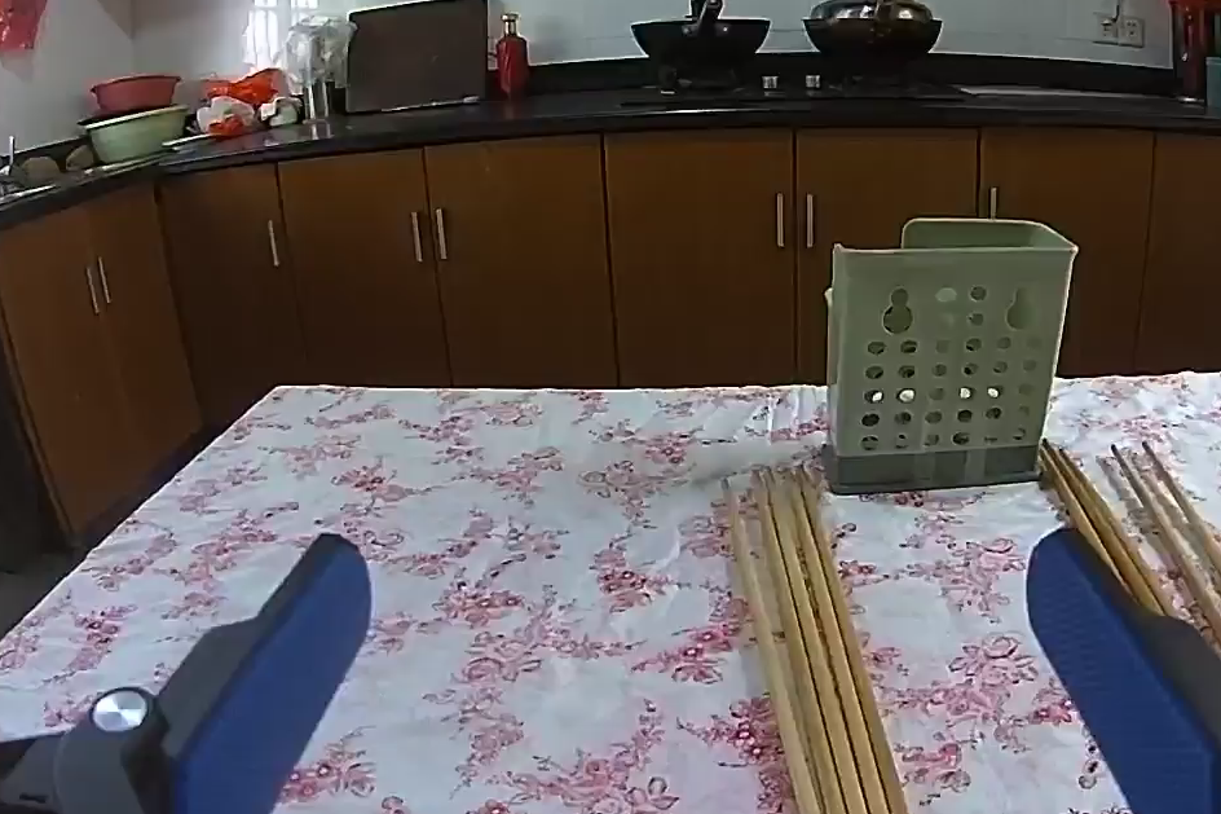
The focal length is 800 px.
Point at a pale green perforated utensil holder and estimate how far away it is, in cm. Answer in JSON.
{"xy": [947, 352], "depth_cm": 40.0}
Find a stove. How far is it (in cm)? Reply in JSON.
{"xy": [790, 84], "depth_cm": 165.3}
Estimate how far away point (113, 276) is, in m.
1.415
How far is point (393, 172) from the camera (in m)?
1.526
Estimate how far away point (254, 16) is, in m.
1.962
